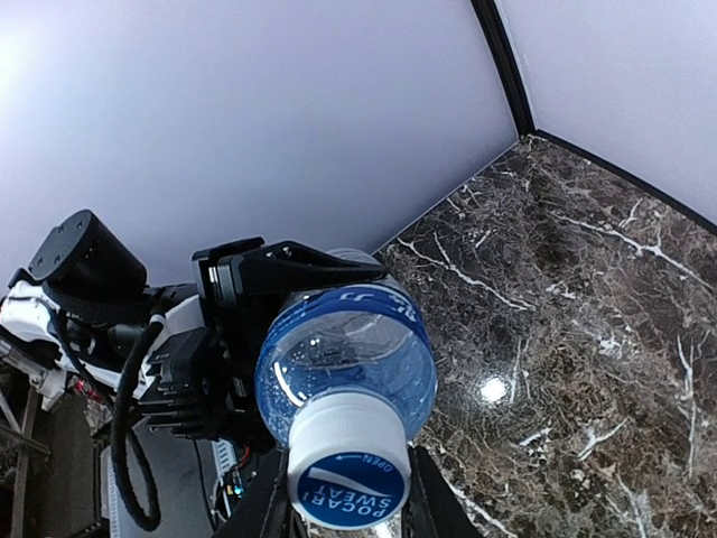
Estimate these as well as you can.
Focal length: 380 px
Query: Depth to the spot at pixel (x=54, y=189), please.
a) 0.301 meters b) 0.455 meters
Result: b) 0.455 meters
Query: Camera-wise, the spot at pixel (x=361, y=158) or the spot at pixel (x=137, y=519), which is closer?
a) the spot at pixel (x=361, y=158) b) the spot at pixel (x=137, y=519)
Result: b) the spot at pixel (x=137, y=519)
Query: What's the distance between the spot at pixel (x=37, y=331) and the spot at pixel (x=361, y=158)?
a) 1.011 meters b) 1.893 meters c) 0.539 meters
Result: c) 0.539 meters
Query: Depth comparison between the spot at pixel (x=37, y=331) and the spot at pixel (x=495, y=458): which is farther?
a) the spot at pixel (x=495, y=458) b) the spot at pixel (x=37, y=331)
Result: a) the spot at pixel (x=495, y=458)
